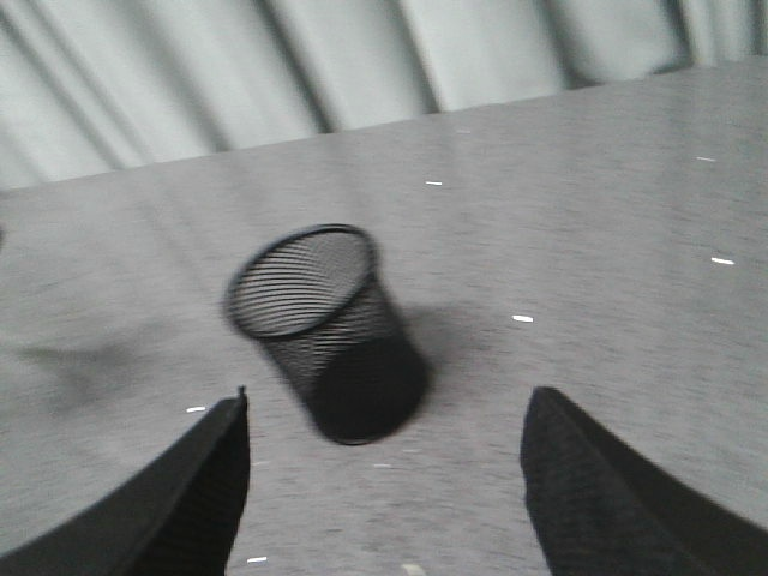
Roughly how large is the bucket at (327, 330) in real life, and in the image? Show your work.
Actual size ≈ 12.8 cm
Edge pixels: (272, 244), (411, 417)
Size in the image = √((411 - 272)² + (417 - 244)²) = 222 px
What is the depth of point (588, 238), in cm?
40.6
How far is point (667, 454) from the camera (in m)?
0.272
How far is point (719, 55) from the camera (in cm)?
53.5
